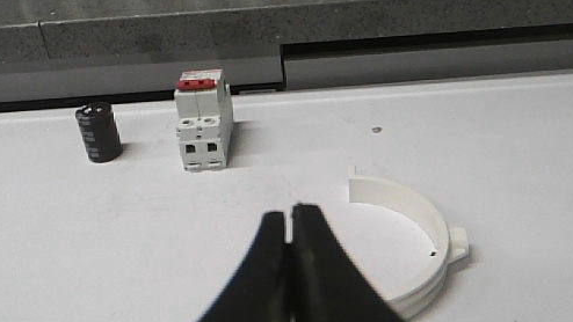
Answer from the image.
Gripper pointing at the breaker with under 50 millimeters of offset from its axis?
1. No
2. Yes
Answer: 1. No
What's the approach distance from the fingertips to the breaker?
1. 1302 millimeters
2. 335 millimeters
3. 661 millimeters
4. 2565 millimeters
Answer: 2. 335 millimeters
